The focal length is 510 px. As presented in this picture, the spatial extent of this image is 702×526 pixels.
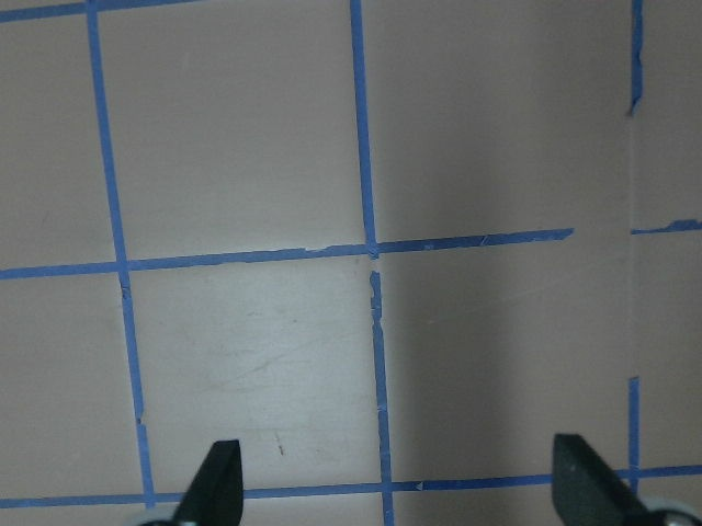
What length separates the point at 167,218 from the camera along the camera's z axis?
478mm

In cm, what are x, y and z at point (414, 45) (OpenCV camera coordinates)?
(4.7, -19.0, 44.7)

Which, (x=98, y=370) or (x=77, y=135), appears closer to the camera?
(x=77, y=135)

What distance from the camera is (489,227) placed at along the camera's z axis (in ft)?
1.539

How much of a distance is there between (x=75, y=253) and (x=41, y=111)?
0.133m

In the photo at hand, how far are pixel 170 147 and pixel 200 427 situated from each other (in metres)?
0.272

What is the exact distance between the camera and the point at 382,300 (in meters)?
0.482

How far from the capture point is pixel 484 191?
46.4cm

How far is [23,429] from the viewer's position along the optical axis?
51.3cm

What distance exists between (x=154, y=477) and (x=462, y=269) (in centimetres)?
37.0

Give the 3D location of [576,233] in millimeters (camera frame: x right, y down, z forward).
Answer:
(197, -26, 467)

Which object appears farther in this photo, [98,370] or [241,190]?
[98,370]

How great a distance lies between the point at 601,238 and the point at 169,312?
0.409 m

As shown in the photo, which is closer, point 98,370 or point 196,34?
point 196,34

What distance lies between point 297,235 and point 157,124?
0.161 m

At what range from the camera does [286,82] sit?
0.456 m

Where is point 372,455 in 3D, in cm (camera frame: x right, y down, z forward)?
(1.2, 18.9, 50.3)

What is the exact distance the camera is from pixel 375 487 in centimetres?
50.7

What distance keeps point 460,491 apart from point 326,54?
1.418 feet

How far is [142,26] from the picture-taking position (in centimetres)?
45.2

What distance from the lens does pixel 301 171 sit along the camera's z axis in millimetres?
467
